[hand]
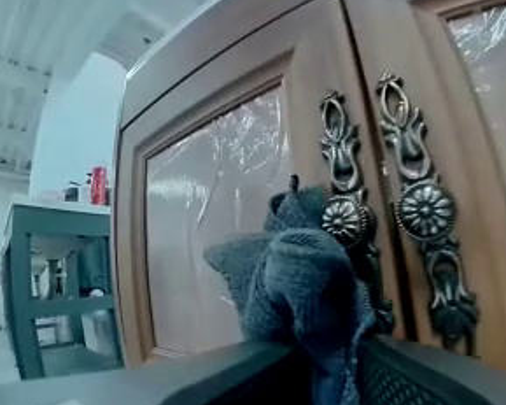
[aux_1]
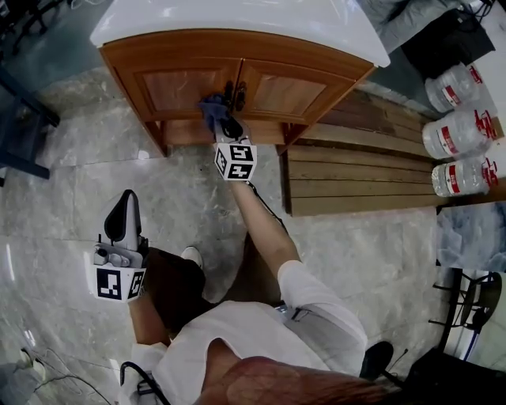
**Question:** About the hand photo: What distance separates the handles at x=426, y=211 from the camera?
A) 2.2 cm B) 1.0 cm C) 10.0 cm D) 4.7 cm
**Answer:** C

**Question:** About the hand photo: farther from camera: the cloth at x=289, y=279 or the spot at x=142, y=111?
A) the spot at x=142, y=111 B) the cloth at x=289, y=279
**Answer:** A

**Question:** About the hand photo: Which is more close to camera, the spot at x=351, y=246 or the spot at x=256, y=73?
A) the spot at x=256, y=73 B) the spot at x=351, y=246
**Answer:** B

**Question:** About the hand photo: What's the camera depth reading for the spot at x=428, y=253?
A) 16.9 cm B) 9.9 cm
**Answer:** B

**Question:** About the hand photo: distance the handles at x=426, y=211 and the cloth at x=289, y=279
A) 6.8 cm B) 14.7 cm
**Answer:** A

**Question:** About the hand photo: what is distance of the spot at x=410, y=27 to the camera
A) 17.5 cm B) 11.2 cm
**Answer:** B

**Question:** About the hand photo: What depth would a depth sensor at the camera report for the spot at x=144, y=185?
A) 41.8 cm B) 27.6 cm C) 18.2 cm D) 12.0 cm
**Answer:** B

